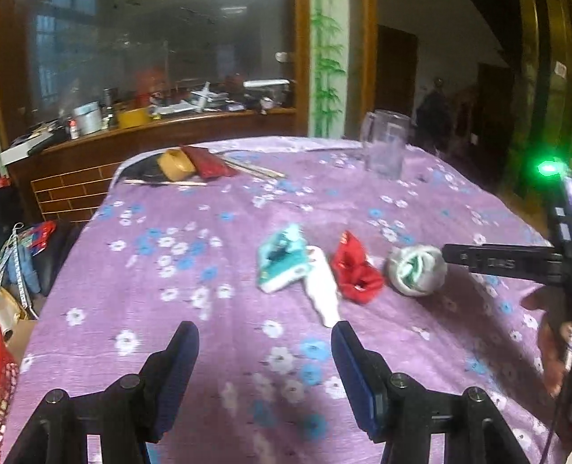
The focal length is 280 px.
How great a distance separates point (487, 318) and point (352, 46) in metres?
1.06

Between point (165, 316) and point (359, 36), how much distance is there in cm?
110.1

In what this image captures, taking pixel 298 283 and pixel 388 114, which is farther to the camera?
pixel 388 114

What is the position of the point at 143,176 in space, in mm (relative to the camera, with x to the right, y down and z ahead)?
(-291, -121, 506)

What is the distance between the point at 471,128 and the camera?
251.7cm

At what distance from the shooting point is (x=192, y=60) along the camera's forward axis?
0.84m

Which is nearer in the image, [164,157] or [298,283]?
[298,283]

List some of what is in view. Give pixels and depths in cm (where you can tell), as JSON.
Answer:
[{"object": "white wrapper", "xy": [323, 290], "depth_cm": 25.7}, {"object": "teal-and-white packet", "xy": [283, 263], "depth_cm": 27.5}, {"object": "crumpled red wrapper", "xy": [356, 274], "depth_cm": 26.8}, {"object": "purple floral tablecloth", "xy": [188, 314]}, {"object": "crumpled white wad", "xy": [416, 272], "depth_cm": 27.0}]

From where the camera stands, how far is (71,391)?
0.500 feet

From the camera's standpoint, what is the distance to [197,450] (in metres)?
0.14

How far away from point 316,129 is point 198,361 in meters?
1.06

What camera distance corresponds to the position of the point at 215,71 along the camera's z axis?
878 mm

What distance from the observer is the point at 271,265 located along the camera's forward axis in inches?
11.08

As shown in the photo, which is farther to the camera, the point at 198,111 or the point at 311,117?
the point at 311,117

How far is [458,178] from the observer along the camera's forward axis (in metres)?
0.64

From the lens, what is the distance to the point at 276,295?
0.28m

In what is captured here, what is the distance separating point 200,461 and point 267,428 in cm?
5.5

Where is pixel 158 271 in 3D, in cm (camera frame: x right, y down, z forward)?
(-15.2, 4.5, 30.0)
